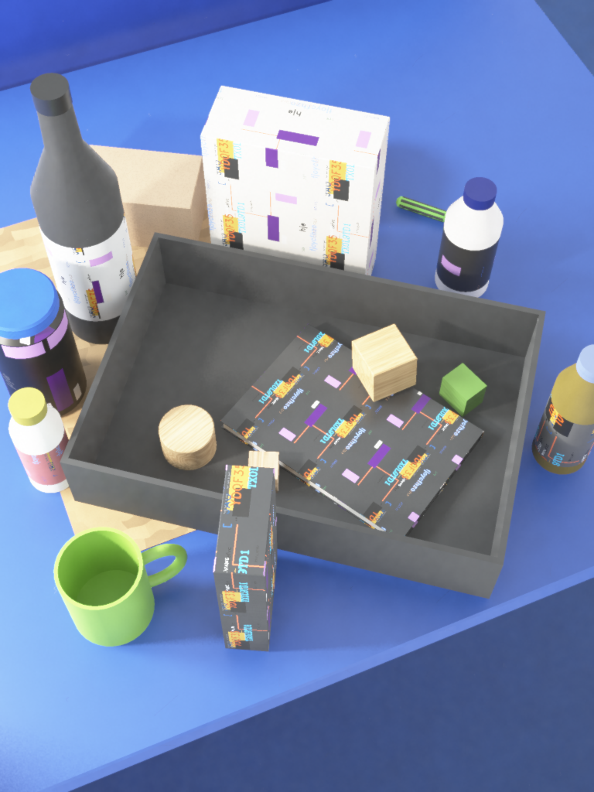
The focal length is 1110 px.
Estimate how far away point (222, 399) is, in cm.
106.1
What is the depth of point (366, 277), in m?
1.048
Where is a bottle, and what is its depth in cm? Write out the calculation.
Position in the image: (39, 438)
Edge pixels: (16, 449), (65, 430)
Size in the image = √((65 − 16)² + (449 − 430)²) = 53 px
Actual size ≈ 4.4 cm
Distance = focal length × actual size / size in the image = 1110 × 4.4 / 53 = 92.2 cm
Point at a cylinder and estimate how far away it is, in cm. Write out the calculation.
Position in the image: (187, 437)
Edge pixels: (182, 405), (193, 468)
Size in the image = √((193 − 182)² + (468 − 405)²) = 64 px
Actual size ≈ 5.9 cm
Distance = focal length × actual size / size in the image = 1110 × 5.9 / 64 = 102.3 cm
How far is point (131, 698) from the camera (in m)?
0.916
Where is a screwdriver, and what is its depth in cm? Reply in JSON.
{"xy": [421, 209], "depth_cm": 117.7}
